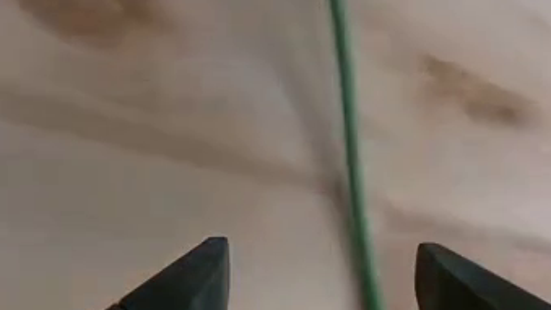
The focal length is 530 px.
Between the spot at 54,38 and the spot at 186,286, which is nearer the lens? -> spot at 186,286
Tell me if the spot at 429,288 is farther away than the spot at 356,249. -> nope
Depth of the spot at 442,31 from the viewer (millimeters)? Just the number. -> 166
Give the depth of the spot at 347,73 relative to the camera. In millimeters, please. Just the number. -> 153
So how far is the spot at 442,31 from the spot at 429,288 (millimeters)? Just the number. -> 96
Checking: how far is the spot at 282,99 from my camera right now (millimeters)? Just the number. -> 149
